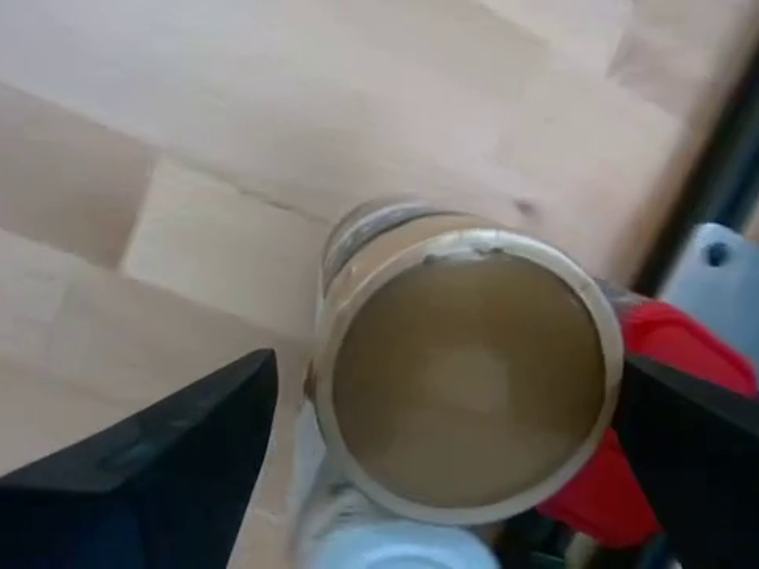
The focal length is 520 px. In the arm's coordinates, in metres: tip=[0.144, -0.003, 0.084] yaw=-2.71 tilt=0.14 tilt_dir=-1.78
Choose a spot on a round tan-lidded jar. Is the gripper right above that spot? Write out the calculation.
Round tan-lidded jar: pixel (468, 380)
Where the gripper would land: (453, 371)
Error right in the picture ≈ 0.002 m
Error up in the picture ≈ 0.001 m
Picture right, in the arm's axes = (cos(yaw), sin(yaw)) = (cos(-2.71), sin(-2.71)) = (-0.908, -0.418)
Picture up, in the arm's axes = (-sin(yaw), cos(yaw)) = (0.418, -0.908)
Move = error right × picture right + error up × picture up = 0.002 × (-0.908, -0.418) + 0.001 × (0.418, -0.908) = (-0.001, -0.002) m
Goal = tip + move = (0.144, -0.003) + (-0.001, -0.002) = (0.143, -0.005) m
Distance to move = √((-0.001)² + (-0.002)²) = 0.002 m
Lined up (within 0.02 m)? 0.002 < 0.02, so yes
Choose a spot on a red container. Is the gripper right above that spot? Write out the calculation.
Red container: pixel (603, 493)
Where the gripper would land: (453, 371)
Error right in the picture ≈ 0.046 m
Error up in the picture ≈ -0.044 m
Picture right, in the arm's axes = (cos(yaw), sin(yaw)) = (cos(-2.71), sin(-2.71)) = (-0.908, -0.418)
Picture up, in the arm's axes = (-sin(yaw), cos(yaw)) = (0.418, -0.908)
Move = error right × picture right + error up × picture up = 0.046 × (-0.908, -0.418) + (-0.044) × (0.418, -0.908) = (-0.060, 0.021) m
Goal = tip + move = (0.144, -0.003) + (-0.060, 0.021) = (0.084, 0.018) m
Distance to move = √((-0.060)² + 0.021²) = 0.064 m
Lined up (within 0.02 m)? 0.064 ≥ 0.02, so no
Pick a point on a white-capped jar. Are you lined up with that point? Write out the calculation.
White-capped jar: pixel (370, 544)
Where the gripper would land: (453, 371)
Error right in the picture ≈ -0.018 m
Error up in the picture ≈ -0.037 m
Picture right, in the arm's axes = (cos(yaw), sin(yaw)) = (cos(-2.71), sin(-2.71)) = (-0.908, -0.418)
Picture up, in the arm's axes = (-sin(yaw), cos(yaw)) = (0.418, -0.908)
Move = error right × picture right + error up × picture up = -0.018 × (-0.908, -0.418) + (-0.037) × (0.418, -0.908) = (0.001, 0.041) m
Goal = tip + move = (0.144, -0.003) + (0.001, 0.041) = (0.145, 0.038) m
Distance to move = √(0.001² + 0.041²) = 0.041 m
Lined up (within 0.02 m)? 0.041 ≥ 0.02, so no
